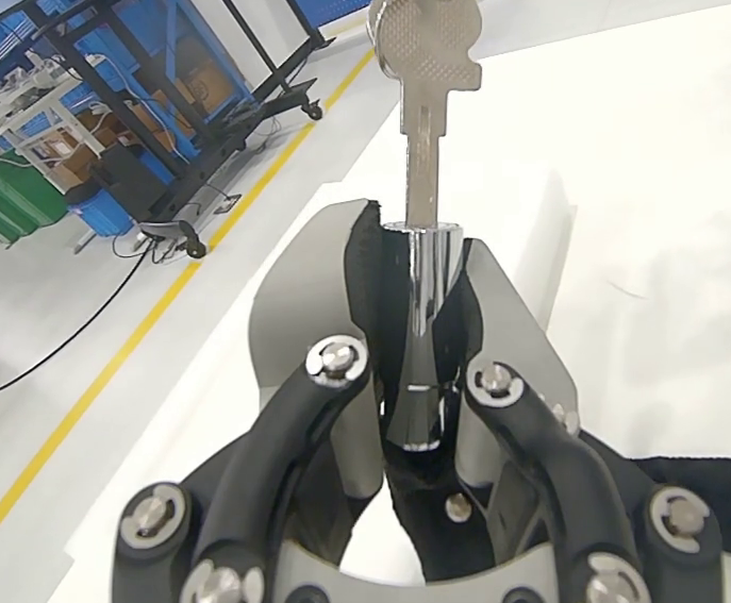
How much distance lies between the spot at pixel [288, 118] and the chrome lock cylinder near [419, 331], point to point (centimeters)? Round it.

That's roughly 287 cm.

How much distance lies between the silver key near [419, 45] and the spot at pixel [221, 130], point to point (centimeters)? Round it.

That's roughly 265 cm.

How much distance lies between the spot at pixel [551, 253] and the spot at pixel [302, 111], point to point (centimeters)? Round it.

That's roughly 266 cm.

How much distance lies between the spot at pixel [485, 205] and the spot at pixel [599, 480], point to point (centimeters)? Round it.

That's roughly 26 cm.

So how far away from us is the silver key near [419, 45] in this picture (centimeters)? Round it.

The camera is 11 cm from the silver key near [419, 45].

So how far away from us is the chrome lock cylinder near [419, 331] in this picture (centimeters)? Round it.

The chrome lock cylinder near [419, 331] sits about 12 cm away.

